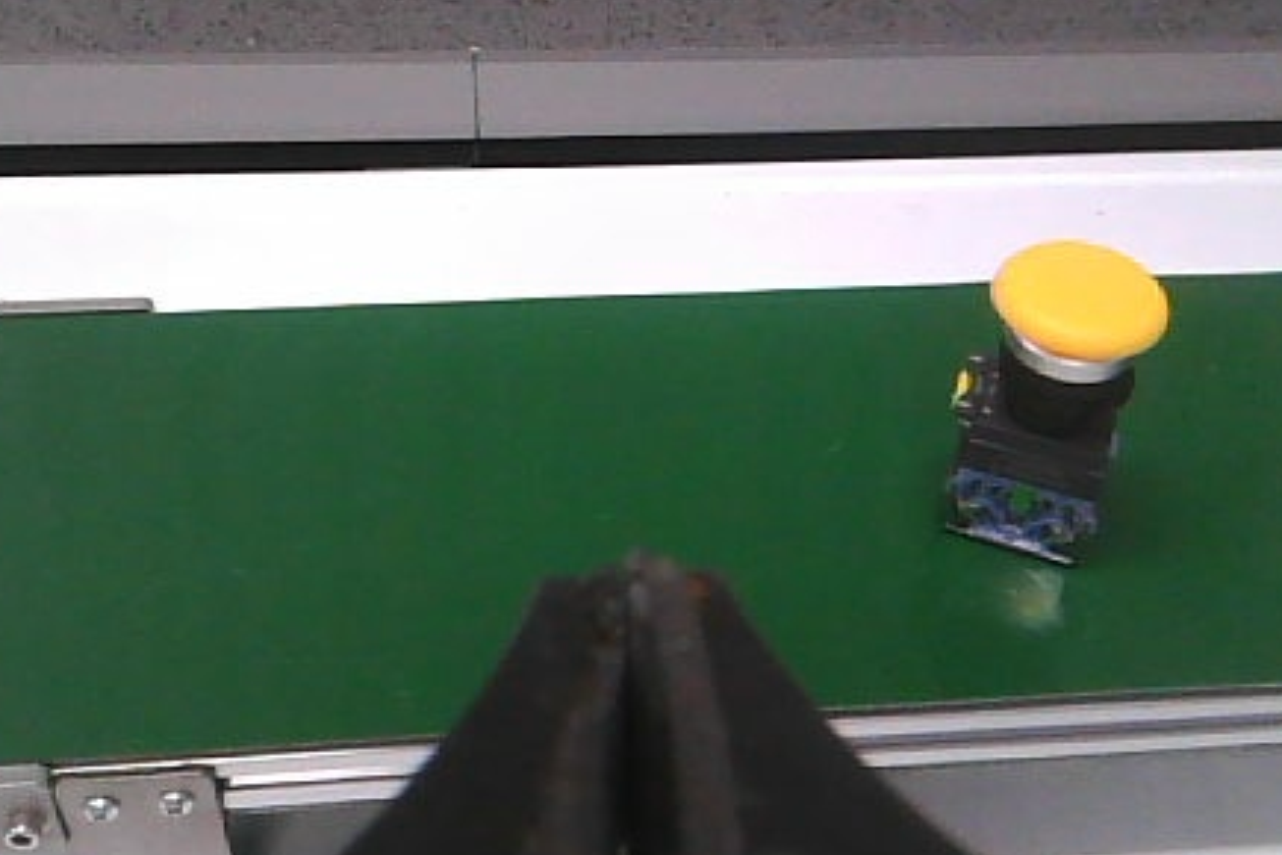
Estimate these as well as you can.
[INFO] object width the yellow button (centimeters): 3.8
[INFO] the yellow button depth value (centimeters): 32.5
